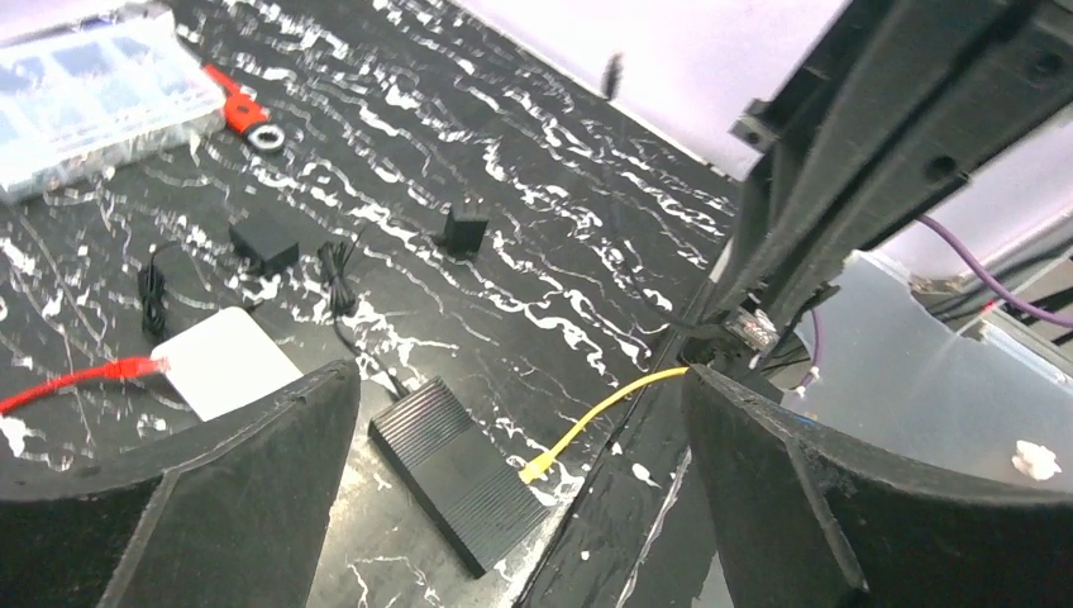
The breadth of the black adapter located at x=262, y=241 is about 2.1in.
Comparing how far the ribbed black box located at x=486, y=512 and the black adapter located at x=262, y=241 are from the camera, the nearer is the ribbed black box.
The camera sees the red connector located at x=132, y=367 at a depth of 15.2in.
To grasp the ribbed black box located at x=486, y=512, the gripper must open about 2.7in.
